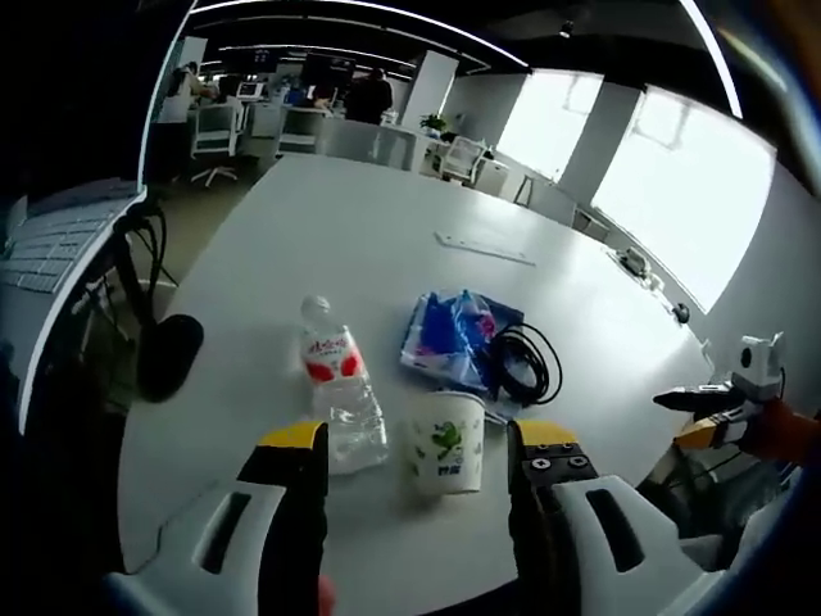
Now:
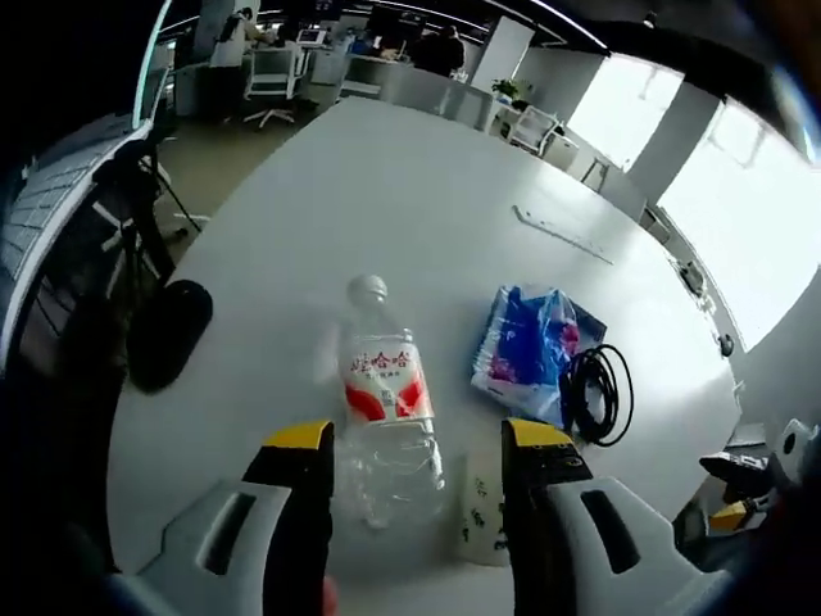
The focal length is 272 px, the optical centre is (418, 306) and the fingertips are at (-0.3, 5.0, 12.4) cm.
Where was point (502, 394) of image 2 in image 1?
[426, 367]
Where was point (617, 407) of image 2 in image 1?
[547, 374]
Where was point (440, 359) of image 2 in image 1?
[376, 350]
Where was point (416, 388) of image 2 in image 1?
[358, 370]
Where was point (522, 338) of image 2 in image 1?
[440, 328]
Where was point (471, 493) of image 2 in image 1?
[411, 435]
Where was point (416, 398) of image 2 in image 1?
[358, 377]
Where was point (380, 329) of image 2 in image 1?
[327, 328]
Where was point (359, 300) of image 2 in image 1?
[310, 314]
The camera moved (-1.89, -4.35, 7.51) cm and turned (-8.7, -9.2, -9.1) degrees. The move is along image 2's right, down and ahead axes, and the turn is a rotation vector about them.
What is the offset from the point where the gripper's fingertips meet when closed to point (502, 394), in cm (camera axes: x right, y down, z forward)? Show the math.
In image 1: (426, 367)
Lens distortion: too large to triangulate
Depth ≈ 19.5 cm
Right of the camera ≈ 6.5 cm
Down from the camera ≈ 6.8 cm
Offset = (right, down, depth) − fingertips = (6.5, 6.8, 19.5) − (-0.3, 5.0, 12.4) = (6.8, 1.8, 7.1) cm
Between the fingers? no
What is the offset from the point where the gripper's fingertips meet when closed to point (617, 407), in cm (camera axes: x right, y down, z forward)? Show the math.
In image 1: (547, 374)
Lens distortion: too large to triangulate
Depth ≈ 23.6 cm
Right of the camera ≈ 23.1 cm
Down from the camera ≈ 11.8 cm
Offset = (right, down, depth) − fingertips = (23.1, 11.8, 23.6) − (-0.3, 5.0, 12.4) = (23.4, 6.8, 11.2) cm
Between the fingers? no
